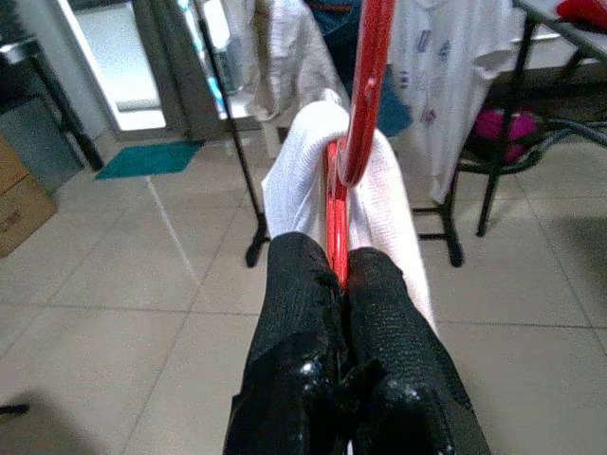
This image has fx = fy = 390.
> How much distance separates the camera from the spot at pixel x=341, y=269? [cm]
It's about 9.0 cm away.
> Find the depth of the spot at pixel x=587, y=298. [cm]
About 91.6 cm.
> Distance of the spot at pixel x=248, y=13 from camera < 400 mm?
no
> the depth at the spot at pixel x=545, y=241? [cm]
It's 106.5 cm away.
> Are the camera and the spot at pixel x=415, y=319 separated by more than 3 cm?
yes
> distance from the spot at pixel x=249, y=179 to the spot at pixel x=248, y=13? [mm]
Somewhere around 456 mm.
